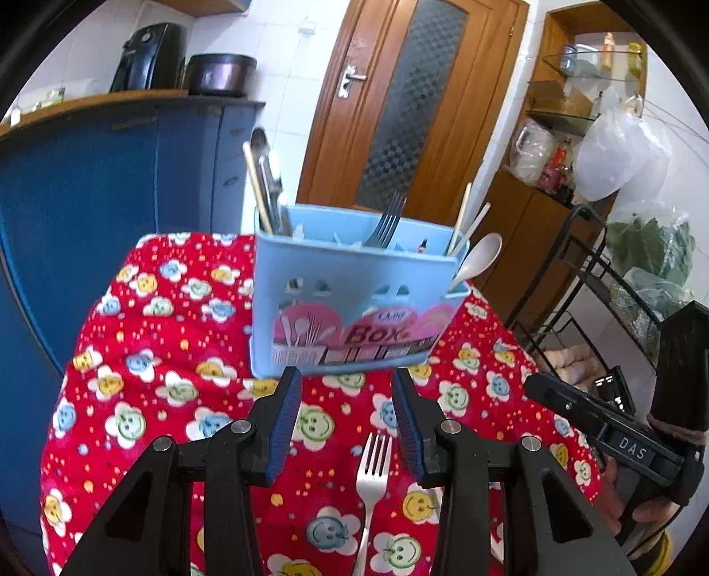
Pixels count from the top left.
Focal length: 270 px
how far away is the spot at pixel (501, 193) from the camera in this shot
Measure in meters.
1.035m or so.
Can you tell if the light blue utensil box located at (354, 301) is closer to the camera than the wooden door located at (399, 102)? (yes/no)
yes
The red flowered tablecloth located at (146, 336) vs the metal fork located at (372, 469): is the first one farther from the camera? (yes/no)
yes
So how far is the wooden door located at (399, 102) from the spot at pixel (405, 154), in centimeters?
I get 28.0cm.
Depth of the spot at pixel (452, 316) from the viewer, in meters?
Maybe 0.251m.
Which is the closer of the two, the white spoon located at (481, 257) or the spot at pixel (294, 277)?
It's the spot at pixel (294, 277).
